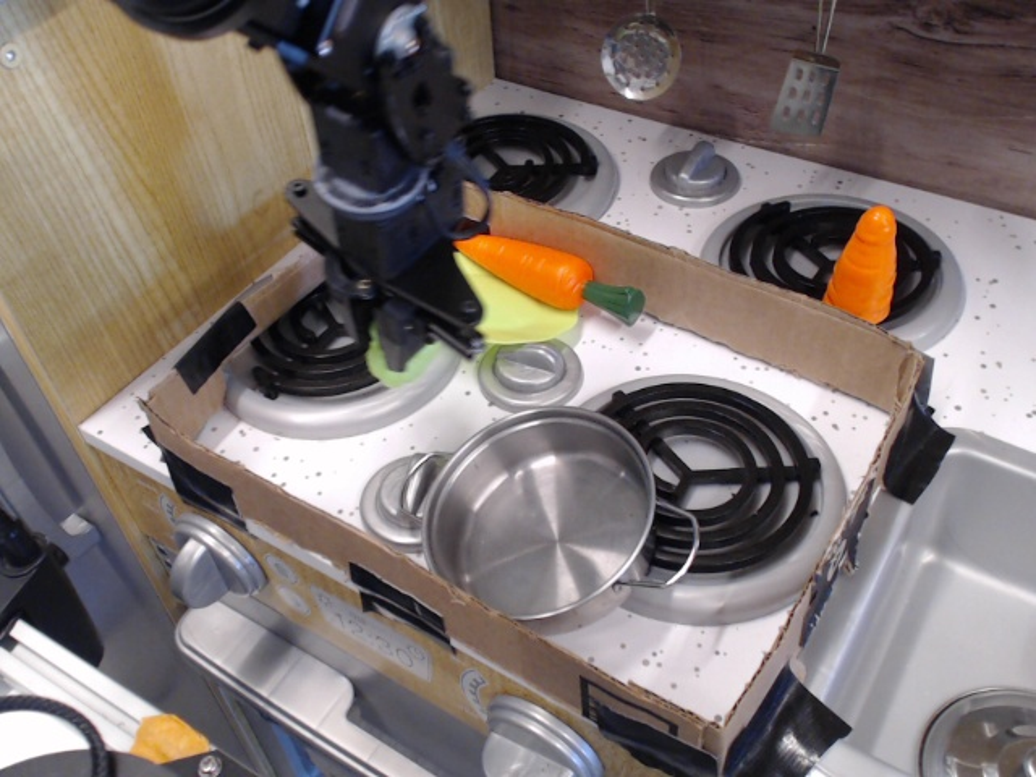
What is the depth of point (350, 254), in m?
0.382
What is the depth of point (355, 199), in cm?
33.8
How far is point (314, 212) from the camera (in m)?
0.392
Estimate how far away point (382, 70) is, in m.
0.283
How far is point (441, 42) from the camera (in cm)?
33.0
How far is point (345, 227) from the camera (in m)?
0.367
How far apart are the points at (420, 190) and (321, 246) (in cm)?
8.4
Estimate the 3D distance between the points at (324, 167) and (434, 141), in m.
0.042
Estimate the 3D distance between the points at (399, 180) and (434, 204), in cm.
3.2
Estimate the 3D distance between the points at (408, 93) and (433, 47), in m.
0.015
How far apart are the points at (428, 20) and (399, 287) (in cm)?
11.3
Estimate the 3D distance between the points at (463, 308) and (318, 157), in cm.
7.5
